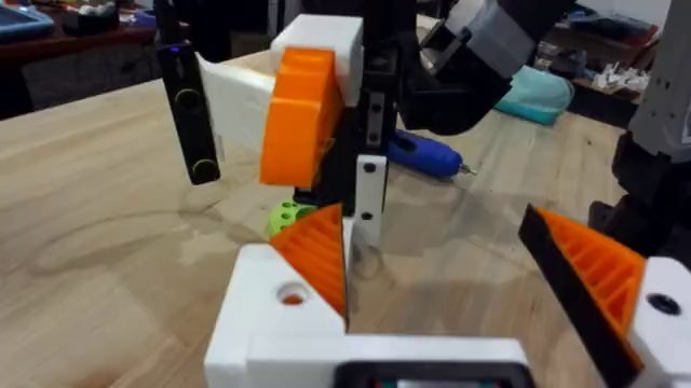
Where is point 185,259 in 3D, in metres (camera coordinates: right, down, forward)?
(-0.141, 0.055, 0.353)

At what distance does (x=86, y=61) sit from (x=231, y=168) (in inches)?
103.27

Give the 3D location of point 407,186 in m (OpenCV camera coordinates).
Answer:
(0.084, -0.014, 0.504)

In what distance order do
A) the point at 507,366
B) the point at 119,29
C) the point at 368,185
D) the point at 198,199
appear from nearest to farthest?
1. the point at 507,366
2. the point at 368,185
3. the point at 198,199
4. the point at 119,29

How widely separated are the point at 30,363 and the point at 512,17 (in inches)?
16.50

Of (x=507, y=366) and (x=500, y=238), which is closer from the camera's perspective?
(x=507, y=366)

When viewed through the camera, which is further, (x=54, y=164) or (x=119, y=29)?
(x=119, y=29)

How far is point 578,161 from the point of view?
645 mm

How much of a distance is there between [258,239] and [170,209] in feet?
0.326

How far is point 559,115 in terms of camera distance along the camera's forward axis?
2.442 ft

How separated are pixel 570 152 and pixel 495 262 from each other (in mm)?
369

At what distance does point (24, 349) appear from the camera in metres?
0.268

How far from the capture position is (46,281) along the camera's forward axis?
0.313 meters

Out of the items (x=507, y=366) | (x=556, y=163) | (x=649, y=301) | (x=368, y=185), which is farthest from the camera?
(x=556, y=163)

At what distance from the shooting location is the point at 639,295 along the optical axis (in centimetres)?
11.2

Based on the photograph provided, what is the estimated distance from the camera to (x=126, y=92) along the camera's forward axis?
0.595 meters

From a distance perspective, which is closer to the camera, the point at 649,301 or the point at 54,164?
the point at 649,301

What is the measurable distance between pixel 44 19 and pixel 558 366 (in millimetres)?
1573

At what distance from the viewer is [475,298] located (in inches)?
14.58

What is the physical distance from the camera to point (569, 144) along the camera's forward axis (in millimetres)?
691

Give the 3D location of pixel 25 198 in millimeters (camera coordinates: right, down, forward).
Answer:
(-308, 1, 382)

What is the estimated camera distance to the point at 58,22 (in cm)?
131.3

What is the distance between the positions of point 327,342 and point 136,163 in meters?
0.441
